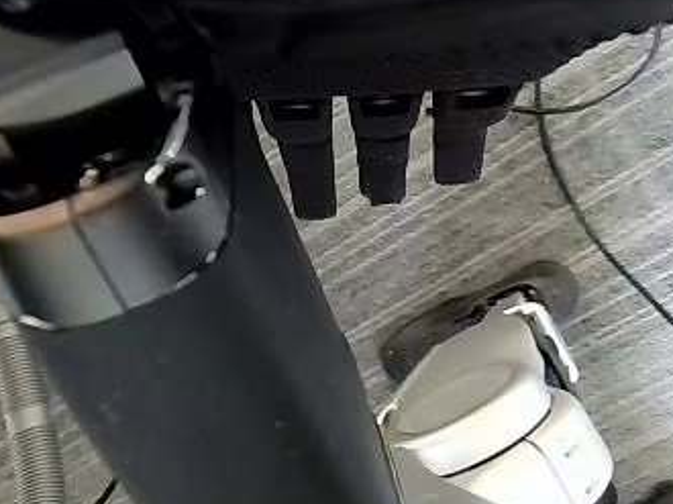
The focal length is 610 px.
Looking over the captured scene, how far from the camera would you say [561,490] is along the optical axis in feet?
0.993

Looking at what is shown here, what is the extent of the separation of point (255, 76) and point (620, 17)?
1.58 inches

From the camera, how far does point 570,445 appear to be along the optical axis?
308 millimetres

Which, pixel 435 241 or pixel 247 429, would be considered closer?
pixel 247 429

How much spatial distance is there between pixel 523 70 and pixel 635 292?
596 millimetres

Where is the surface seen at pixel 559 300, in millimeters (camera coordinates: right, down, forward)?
(211, 48, 592)

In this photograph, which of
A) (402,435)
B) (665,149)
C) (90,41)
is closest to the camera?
(90,41)

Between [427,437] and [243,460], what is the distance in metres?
0.236

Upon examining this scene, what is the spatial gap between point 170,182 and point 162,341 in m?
0.021

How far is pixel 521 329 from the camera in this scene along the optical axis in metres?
0.408

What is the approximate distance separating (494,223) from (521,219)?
0.025 meters

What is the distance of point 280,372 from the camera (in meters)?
0.087

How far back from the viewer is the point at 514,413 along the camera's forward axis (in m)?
0.308

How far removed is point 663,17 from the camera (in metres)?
0.064

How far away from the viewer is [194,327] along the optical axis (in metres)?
0.077

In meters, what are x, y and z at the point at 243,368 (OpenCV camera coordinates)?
(-0.013, 0.016, 0.083)

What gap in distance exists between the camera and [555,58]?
0.074 m

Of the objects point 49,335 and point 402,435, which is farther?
point 402,435

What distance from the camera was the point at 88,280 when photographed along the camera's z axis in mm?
70

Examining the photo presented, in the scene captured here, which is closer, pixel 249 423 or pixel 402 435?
pixel 249 423

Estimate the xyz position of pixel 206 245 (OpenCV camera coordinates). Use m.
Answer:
(-0.016, -0.001, 0.075)

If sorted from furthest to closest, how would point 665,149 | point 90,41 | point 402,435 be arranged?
point 665,149 → point 402,435 → point 90,41

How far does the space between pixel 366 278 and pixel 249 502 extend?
1.778 feet
